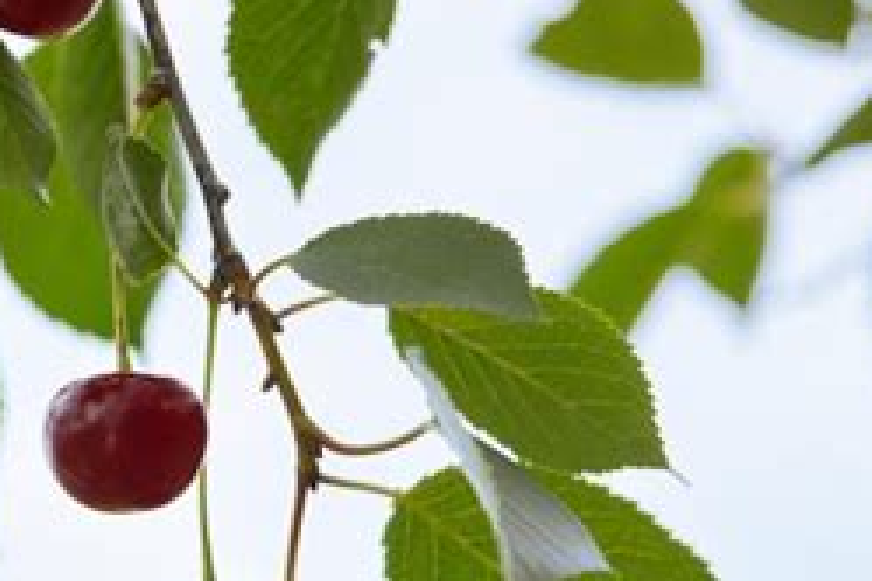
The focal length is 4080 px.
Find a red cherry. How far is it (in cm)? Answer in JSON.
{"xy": [127, 439], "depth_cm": 49.2}
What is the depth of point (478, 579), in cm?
50.5
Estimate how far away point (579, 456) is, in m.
0.48
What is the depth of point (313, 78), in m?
0.55
